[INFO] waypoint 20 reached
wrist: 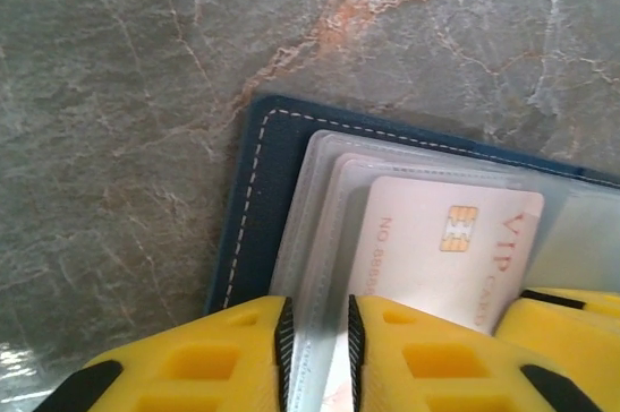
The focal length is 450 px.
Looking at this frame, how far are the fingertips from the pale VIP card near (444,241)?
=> 3.5 centimetres
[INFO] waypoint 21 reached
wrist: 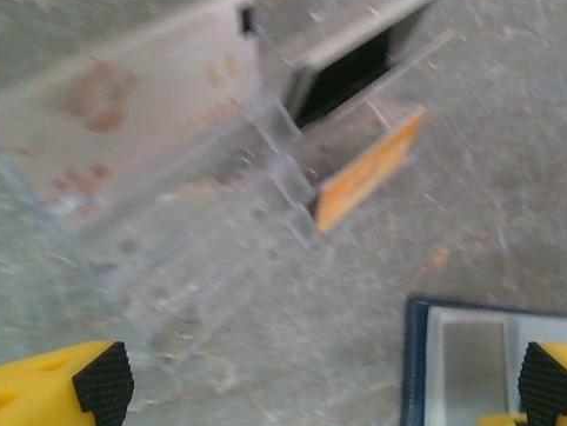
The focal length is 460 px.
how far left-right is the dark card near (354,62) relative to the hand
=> 1.2 centimetres right
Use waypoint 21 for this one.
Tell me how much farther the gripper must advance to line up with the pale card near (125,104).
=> 7.6 centimetres
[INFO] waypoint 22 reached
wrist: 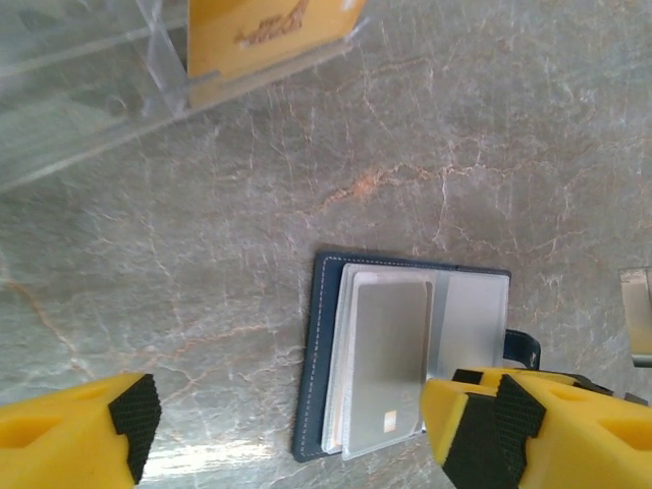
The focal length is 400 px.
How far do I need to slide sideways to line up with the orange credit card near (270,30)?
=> 2.1 centimetres left
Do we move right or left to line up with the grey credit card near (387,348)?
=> right
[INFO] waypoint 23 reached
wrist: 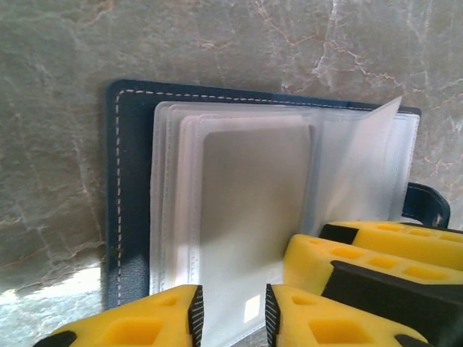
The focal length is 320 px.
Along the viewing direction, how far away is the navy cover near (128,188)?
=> 9.9 centimetres
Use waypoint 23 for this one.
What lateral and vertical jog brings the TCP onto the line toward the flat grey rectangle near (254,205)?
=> 0.8 centimetres right, 0.9 centimetres up
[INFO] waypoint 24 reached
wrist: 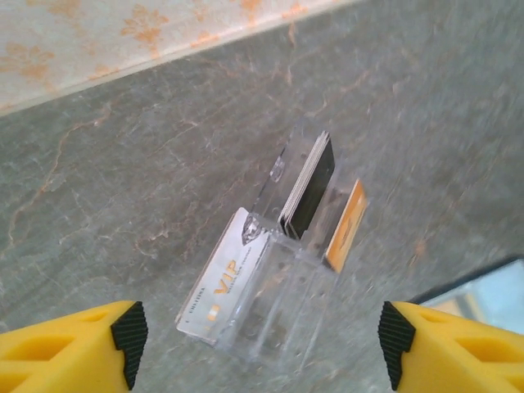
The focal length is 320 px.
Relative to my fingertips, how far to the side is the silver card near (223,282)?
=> 2.8 centimetres left
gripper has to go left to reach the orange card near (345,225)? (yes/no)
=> no
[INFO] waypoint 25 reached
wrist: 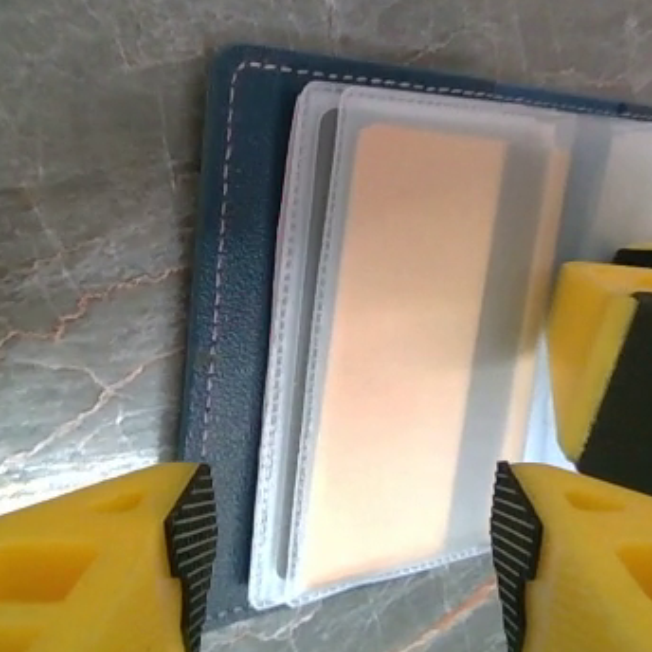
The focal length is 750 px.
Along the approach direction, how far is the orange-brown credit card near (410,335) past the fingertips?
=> 4.8 centimetres
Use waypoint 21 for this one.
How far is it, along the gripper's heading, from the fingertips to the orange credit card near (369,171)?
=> 17.5 centimetres
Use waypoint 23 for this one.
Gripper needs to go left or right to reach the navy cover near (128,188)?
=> left
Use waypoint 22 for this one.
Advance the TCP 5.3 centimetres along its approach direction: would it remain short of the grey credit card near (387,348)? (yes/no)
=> yes
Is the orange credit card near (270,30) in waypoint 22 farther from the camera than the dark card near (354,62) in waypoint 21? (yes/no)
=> no
